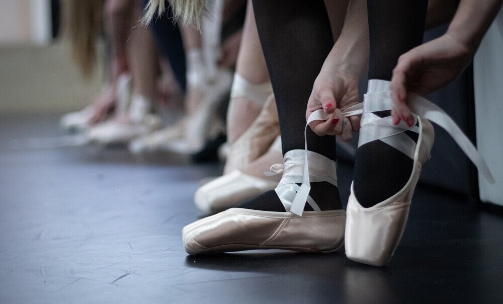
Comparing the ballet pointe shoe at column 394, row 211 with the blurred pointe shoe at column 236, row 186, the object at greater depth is the blurred pointe shoe.
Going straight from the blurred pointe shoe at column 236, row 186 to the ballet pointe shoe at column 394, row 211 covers 0.432 metres.
